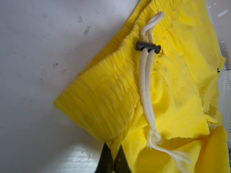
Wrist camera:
In this picture, how far from the camera is the cream drawstring at 146,89?
(a) 0.20m (b) 0.36m (c) 0.63m (d) 0.11m
(d)
Check which of the spot at 172,60 and the spot at 161,73 is farther from the camera.
(a) the spot at 161,73 (b) the spot at 172,60
(b)
Would you say the spot at 35,68 is behind the spot at 85,160, depth-wise, from the camera's view?
(a) Yes (b) No
(b)
What is the Euclidean distance between the cream drawstring at 146,89 and the spot at 85,160?
(a) 0.18m (b) 0.34m (c) 0.10m
(c)
More than 0.07m between the camera and the spot at 137,69?
(a) No (b) Yes
(b)
the depth at the spot at 75,61?
(a) 0.04m (b) 0.09m
(b)
Guess how far the spot at 20,33 is from the lens.
(a) 0.05m (b) 0.03m (c) 0.07m (d) 0.09m
(c)
